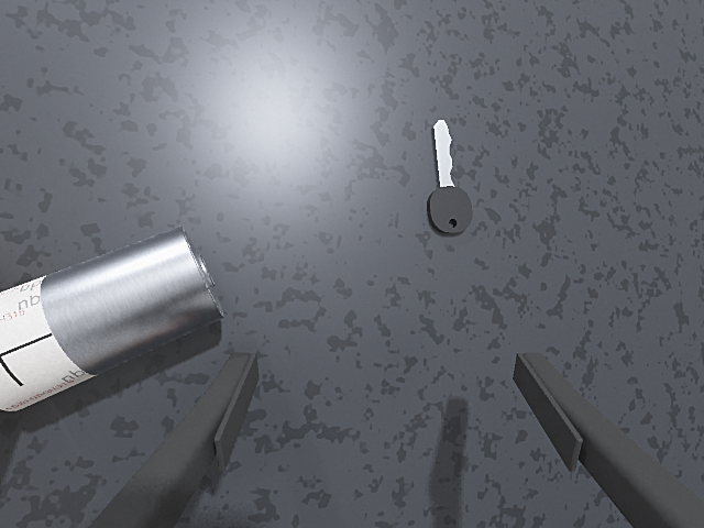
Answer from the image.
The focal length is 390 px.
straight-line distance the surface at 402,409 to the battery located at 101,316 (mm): 114
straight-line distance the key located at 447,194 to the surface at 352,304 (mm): 64
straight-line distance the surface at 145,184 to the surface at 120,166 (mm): 10
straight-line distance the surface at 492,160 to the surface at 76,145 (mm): 169
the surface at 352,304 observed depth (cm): 15.9
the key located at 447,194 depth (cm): 17.2
